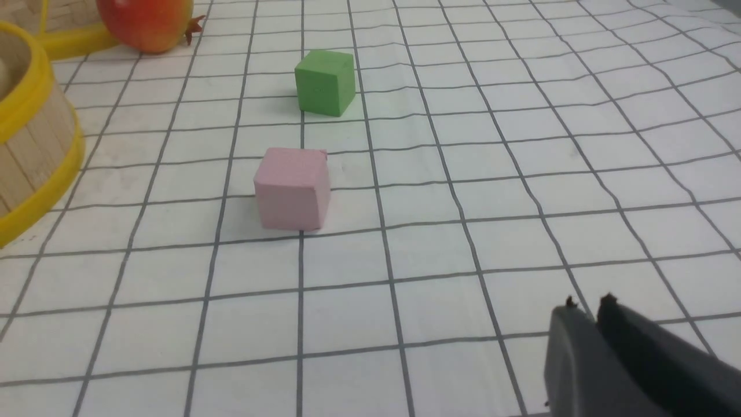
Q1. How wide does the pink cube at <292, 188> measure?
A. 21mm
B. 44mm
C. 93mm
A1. B

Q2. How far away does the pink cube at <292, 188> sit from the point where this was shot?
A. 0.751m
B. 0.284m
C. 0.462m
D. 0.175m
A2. B

